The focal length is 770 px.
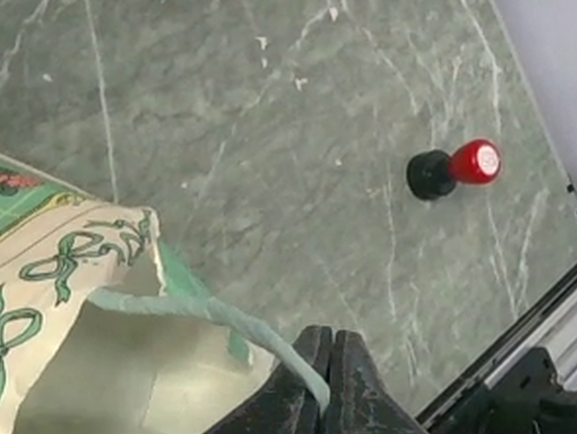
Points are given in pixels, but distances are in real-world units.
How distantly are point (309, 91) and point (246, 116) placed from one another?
0.206 ft

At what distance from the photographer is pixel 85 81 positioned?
50.5 centimetres

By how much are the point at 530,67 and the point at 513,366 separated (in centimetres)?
31.7

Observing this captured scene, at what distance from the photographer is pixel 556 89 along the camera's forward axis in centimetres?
78.6

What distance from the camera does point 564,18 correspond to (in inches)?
29.31

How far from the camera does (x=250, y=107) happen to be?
0.570 meters

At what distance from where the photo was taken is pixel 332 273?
23.13 inches

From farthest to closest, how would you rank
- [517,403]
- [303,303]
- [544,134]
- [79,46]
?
[544,134] > [517,403] > [303,303] > [79,46]

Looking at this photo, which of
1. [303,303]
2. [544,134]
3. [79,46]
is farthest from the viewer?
[544,134]

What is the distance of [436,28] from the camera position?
692 millimetres

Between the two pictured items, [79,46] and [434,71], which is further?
[434,71]

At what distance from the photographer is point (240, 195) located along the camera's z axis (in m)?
0.554

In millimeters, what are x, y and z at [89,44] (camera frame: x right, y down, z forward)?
(-126, -110, 510)

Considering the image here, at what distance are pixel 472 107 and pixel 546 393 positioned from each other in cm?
27.5

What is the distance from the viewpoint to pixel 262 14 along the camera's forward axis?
58.8 cm

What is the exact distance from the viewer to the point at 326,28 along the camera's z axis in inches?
24.46

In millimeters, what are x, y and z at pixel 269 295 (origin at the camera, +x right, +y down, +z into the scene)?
(-12, 57, 555)

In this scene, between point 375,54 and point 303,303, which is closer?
point 303,303

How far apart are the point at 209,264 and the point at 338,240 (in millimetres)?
113

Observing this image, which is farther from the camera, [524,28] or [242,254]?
[524,28]

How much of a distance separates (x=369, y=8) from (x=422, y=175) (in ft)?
0.484

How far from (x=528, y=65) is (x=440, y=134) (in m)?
0.186

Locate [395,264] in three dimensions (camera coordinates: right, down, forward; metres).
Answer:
(0.088, 0.039, 0.625)
